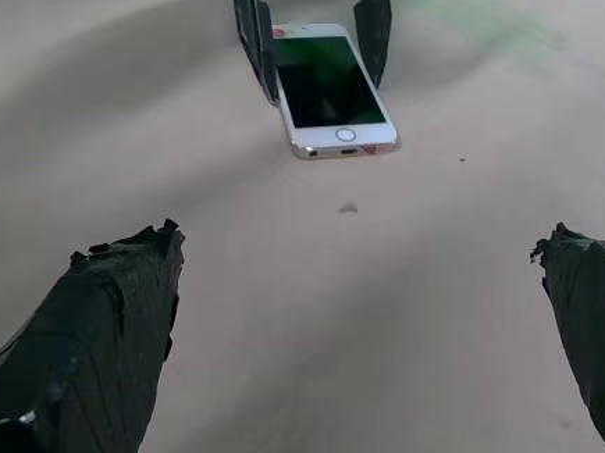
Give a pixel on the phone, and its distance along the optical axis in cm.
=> 333,99, 28.7cm
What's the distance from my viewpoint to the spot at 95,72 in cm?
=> 30.3
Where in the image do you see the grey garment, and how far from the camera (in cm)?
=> Not found.
